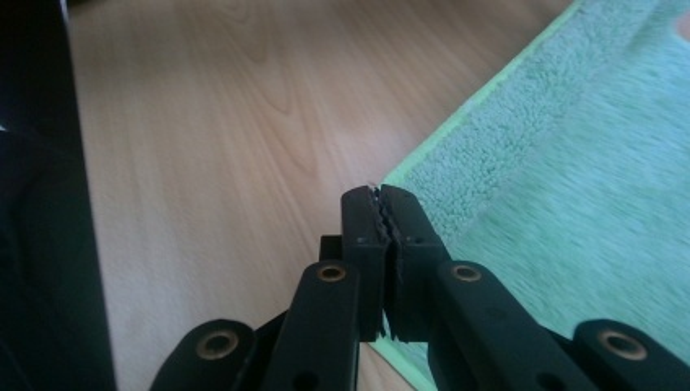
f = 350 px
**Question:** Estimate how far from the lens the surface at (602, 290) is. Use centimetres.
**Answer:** Somewhere near 13.9 centimetres.

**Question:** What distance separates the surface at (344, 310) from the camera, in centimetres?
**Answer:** I'd say 6.2 centimetres.

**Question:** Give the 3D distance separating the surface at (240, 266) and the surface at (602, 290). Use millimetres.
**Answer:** 148 millimetres

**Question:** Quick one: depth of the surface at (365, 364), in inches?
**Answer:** 4.7 inches.

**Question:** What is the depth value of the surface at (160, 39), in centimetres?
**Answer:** Close to 21.0 centimetres.

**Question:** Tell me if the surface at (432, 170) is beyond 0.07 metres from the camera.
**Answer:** Yes

